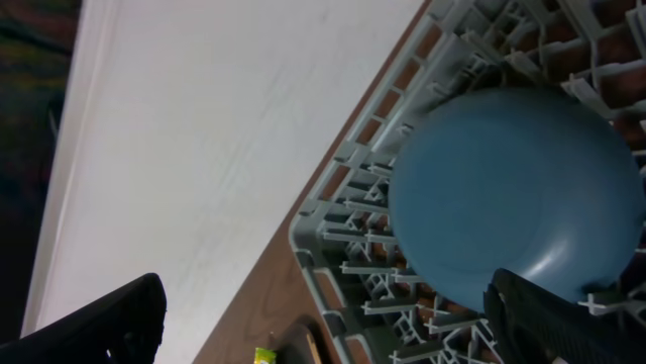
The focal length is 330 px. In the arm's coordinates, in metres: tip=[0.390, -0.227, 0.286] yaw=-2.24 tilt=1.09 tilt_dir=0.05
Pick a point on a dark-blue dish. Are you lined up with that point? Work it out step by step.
Dark-blue dish: at (515, 187)
Going straight down, the gripper lands at: (563, 290)
Gap right in the picture ~ -0.011 m
Gap up in the picture ~ 0.070 m
Picture right, in the arm's axes = (cos(yaw), sin(yaw)) = (cos(-2.24), sin(-2.24)) = (-0.620, -0.784)
Picture up, in the arm's axes = (-sin(yaw), cos(yaw)) = (0.784, -0.620)
Move = gap right * picture right + gap up * picture up = -0.011 * (-0.620, -0.784) + 0.070 * (0.784, -0.620) = (0.062, -0.035) m
Goal = tip + move = (0.390, -0.227) + (0.062, -0.035) = (0.452, -0.262) m
Length of the move = sqrt(0.062**2 + (-0.035)**2) = 0.071 m
Lined up (within 0.02 m)? 0.071 >= 0.02, so no
